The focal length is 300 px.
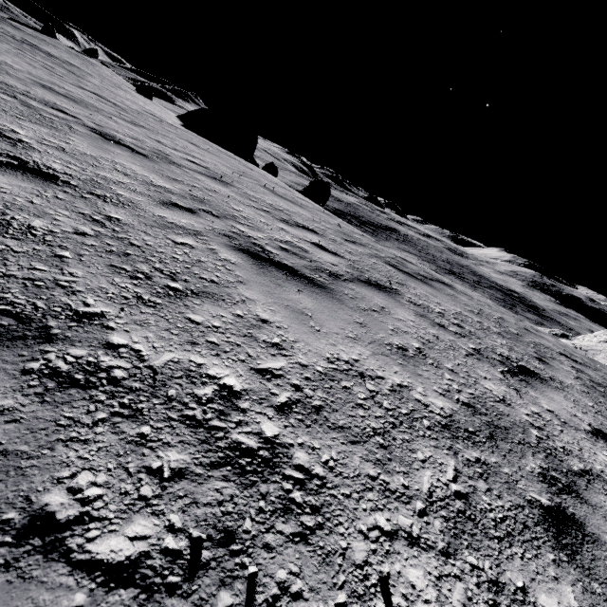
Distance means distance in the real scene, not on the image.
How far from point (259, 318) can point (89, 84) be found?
53.5ft

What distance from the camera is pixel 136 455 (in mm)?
1007

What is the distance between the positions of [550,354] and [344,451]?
6257 mm

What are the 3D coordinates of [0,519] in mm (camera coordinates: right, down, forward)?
(-747, 532, 748)

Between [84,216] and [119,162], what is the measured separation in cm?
232

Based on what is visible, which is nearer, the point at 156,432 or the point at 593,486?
the point at 156,432

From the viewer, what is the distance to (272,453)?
48.6 inches

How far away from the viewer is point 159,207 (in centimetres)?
324

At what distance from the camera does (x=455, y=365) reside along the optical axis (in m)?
2.96

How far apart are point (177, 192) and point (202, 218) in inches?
35.4

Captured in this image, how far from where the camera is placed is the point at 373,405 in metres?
1.82

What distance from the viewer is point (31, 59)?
11.3 meters

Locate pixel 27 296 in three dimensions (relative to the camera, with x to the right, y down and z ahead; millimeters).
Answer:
(-1273, -33, 1397)

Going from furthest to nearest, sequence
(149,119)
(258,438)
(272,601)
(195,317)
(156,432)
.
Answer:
(149,119) → (195,317) → (258,438) → (156,432) → (272,601)

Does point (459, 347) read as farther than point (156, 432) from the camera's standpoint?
Yes

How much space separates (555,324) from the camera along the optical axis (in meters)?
53.6

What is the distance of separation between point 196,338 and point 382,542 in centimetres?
124

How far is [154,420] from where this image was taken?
44.9 inches

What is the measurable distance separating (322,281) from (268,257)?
66 cm

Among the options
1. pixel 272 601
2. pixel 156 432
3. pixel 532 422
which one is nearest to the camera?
pixel 272 601

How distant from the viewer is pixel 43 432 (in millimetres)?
949

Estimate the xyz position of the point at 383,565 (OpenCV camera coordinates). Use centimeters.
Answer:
(28, 90, 104)

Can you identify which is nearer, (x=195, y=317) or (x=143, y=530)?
(x=143, y=530)
